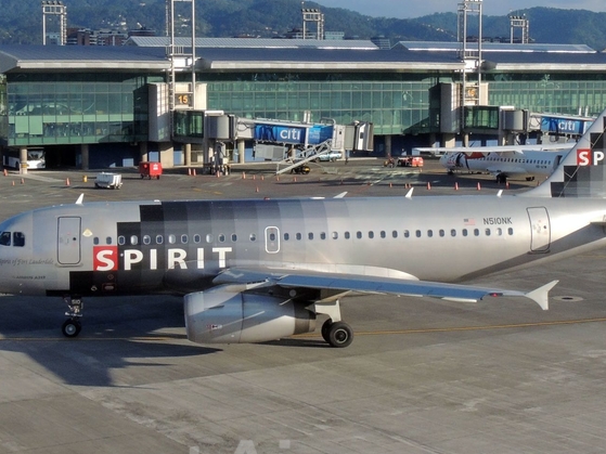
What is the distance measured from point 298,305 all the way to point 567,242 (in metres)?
12.1

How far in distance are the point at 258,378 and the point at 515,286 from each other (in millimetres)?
20062

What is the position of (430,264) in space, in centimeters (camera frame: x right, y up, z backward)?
(495, -147, -4020)

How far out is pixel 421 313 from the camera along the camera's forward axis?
141ft

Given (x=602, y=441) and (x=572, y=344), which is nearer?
(x=602, y=441)

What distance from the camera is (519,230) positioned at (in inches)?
1599

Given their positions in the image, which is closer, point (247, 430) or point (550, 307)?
point (247, 430)

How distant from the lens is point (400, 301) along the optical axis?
45.2 m

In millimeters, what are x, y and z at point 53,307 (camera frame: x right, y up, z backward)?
(-10630, -3419, -44445)

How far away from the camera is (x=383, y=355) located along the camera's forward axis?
36.2 m

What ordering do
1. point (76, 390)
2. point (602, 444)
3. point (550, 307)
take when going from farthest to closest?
point (550, 307), point (76, 390), point (602, 444)

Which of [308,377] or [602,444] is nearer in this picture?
[602,444]

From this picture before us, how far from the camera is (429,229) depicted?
4010 centimetres

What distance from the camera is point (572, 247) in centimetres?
4155

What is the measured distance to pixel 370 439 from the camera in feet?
89.7

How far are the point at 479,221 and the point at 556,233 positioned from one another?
3.20 m

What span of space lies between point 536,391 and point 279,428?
849cm

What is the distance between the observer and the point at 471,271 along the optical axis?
40.9 meters

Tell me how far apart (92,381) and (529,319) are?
18.2 meters

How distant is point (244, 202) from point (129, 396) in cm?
1153

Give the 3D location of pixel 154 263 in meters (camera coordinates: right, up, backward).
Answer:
(-5.51, -1.37, -38.64)

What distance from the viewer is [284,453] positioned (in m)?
26.3

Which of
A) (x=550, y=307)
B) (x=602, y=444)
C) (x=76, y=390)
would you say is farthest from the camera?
(x=550, y=307)
